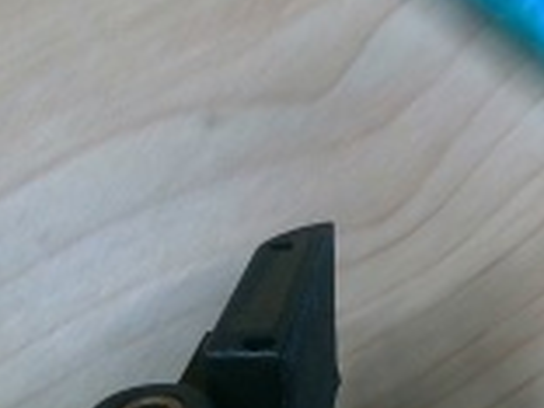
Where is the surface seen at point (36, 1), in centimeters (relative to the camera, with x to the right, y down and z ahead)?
(-4.0, -3.5, 14.5)

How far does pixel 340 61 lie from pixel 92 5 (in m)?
0.045

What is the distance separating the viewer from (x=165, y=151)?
13.3 cm

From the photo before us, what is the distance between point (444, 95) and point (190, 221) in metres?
0.049

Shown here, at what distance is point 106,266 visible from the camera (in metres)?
0.128

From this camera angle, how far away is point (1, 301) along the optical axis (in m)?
0.128

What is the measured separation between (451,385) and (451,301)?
0.014 meters

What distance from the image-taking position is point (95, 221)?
131 millimetres

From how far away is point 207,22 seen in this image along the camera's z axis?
0.461 feet

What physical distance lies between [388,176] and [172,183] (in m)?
0.036

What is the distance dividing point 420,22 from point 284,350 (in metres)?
0.082

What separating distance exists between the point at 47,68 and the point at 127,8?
0.017 meters

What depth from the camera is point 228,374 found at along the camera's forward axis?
0.075 m

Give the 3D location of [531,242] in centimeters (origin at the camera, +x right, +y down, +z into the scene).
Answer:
(4.4, 0.6, 12.2)

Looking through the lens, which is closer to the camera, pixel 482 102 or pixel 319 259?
pixel 319 259

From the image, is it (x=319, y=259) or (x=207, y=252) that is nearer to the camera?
(x=319, y=259)

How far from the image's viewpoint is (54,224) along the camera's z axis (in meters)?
0.131

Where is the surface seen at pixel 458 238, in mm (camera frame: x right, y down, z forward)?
(31, 6, 123)

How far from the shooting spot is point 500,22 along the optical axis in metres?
0.134

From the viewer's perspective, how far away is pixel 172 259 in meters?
0.127
